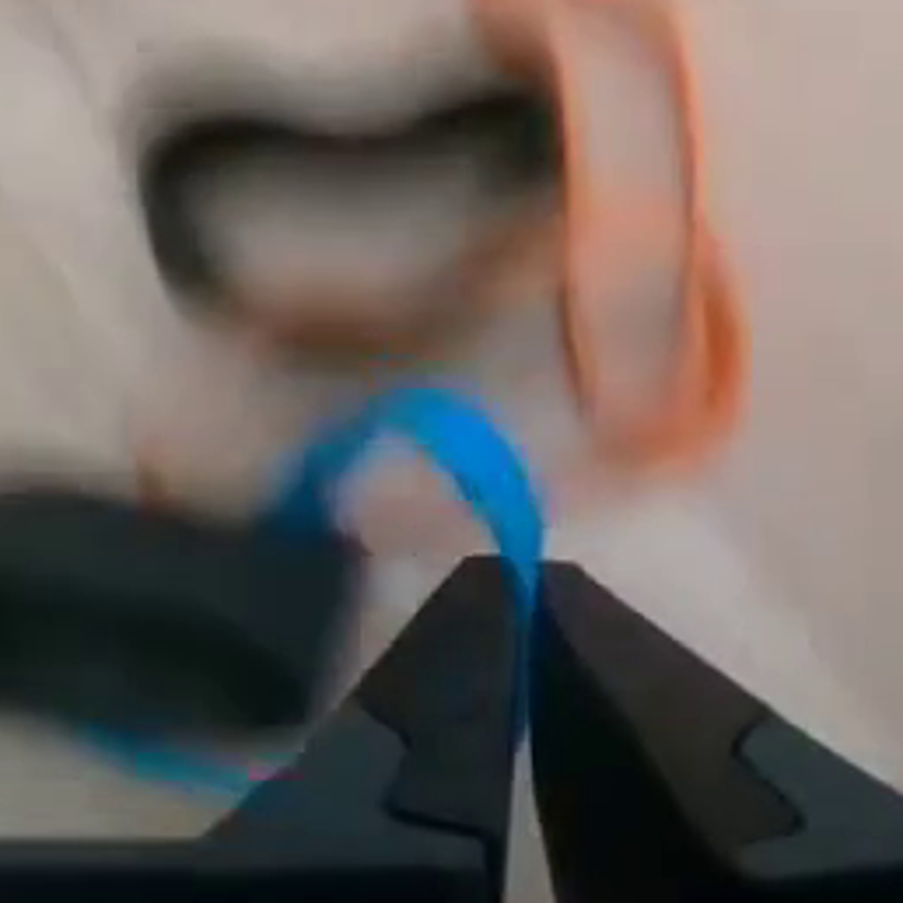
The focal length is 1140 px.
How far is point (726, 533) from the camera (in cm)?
13.5
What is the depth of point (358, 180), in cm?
14.9
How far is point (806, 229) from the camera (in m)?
0.14
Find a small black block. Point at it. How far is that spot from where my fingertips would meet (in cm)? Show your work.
Where the fingertips would meet: pixel (531, 600), depth ≈ 10.9 cm
Small black block: pixel (85, 610), depth ≈ 12.1 cm
Ahead = object depth - fingertip depth = 12.1 - 10.9 = 1.2 cm
Right of the fingertips ≈ -4.6 cm
Down from the fingertips ≈ 0.3 cm
Total distance = sqrt(ahead^2 + right^2 + down^2) = sqrt(1.2^2 + (-4.6)^2 + 0.3^2) = 4.8 cm
